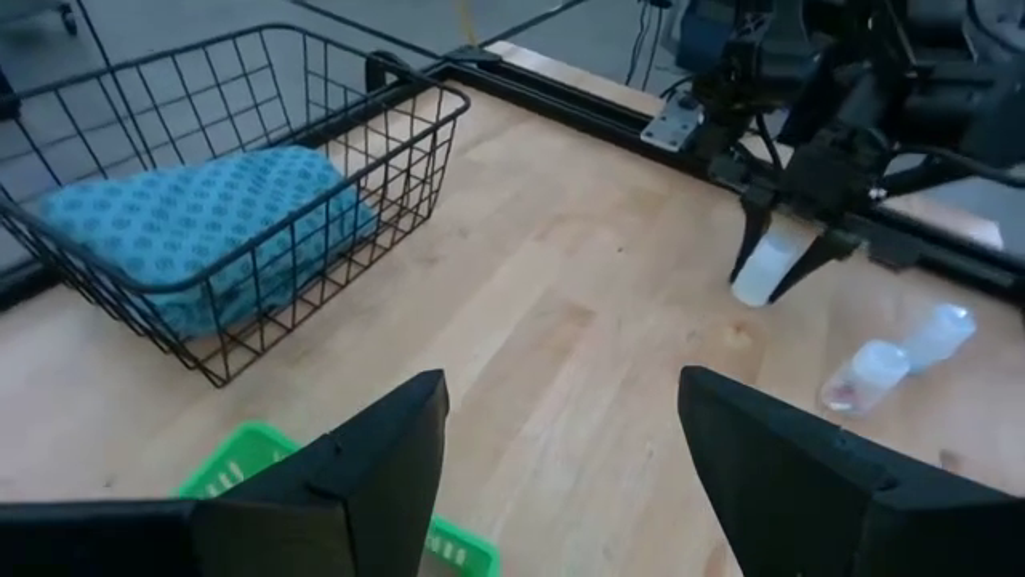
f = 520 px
Operator: Would the right arm have the shorter reach to the blue patterned cloth at x=162, y=221, if arms stood at the photo's left and right edges?
Robot: no
Operator: If an object sitting exactly at the photo's centre swapped places with the small white bottle at x=876, y=367, which way would that object move, left or right?
Robot: right
